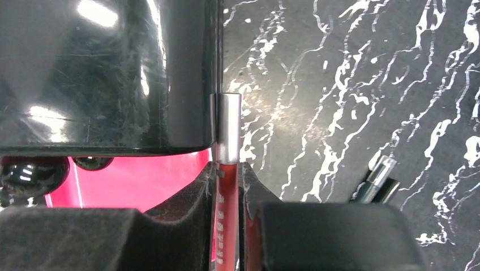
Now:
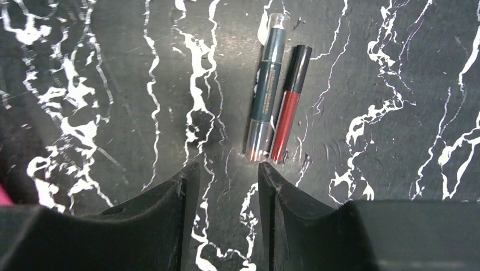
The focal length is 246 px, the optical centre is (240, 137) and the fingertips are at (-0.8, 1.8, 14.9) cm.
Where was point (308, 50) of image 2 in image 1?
[399, 185]
